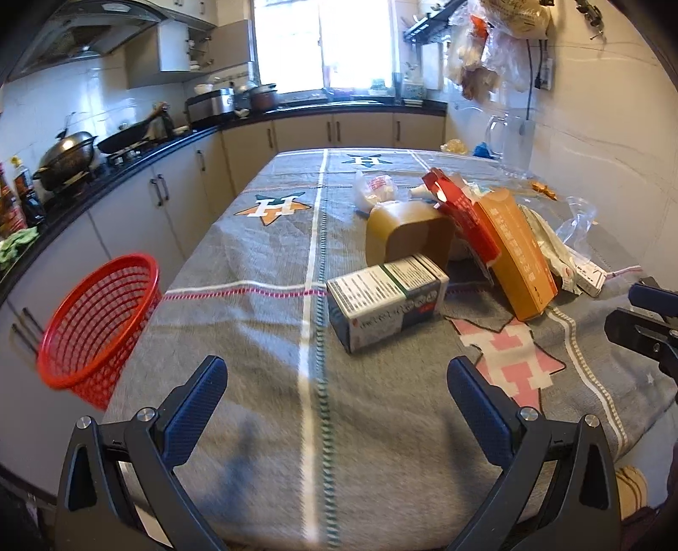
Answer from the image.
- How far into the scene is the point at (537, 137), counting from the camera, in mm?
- It's 577 mm away.
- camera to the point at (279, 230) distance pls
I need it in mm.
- 286 mm.
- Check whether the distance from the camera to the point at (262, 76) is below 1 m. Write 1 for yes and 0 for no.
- 0
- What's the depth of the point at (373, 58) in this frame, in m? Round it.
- 1.48 m.
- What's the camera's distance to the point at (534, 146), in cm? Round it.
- Looks like 60 cm.
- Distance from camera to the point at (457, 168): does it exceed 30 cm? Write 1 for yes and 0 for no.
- 1
